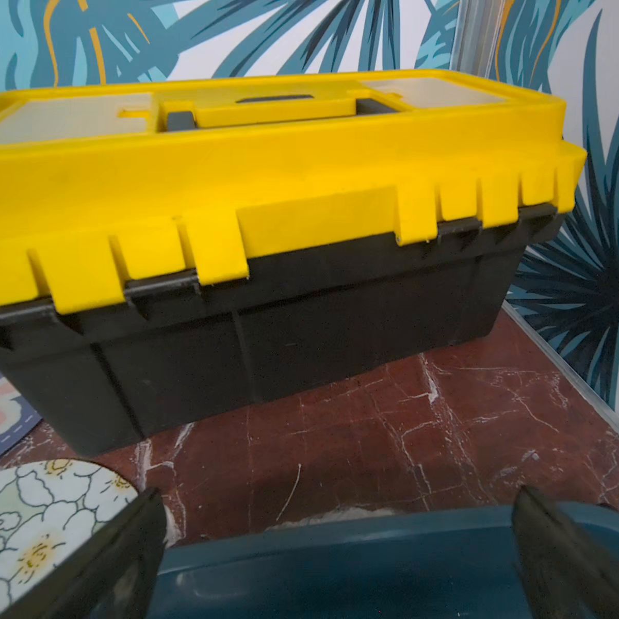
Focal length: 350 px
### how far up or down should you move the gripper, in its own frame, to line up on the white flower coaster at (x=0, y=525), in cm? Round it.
Down by 11 centimeters.

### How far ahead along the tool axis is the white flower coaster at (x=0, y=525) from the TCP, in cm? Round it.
~6 centimeters.

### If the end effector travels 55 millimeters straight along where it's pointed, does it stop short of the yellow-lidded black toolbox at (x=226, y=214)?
Yes.

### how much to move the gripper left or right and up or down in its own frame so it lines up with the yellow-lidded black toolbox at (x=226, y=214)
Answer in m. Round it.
Left by 0.05 meters, then up by 0.05 meters.

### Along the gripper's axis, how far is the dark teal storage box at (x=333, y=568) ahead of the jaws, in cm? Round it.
~2 centimeters.

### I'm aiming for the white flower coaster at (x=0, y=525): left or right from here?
Left.

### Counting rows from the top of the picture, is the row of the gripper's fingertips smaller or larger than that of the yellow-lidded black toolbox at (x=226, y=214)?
Larger.

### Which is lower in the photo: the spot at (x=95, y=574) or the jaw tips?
The spot at (x=95, y=574).

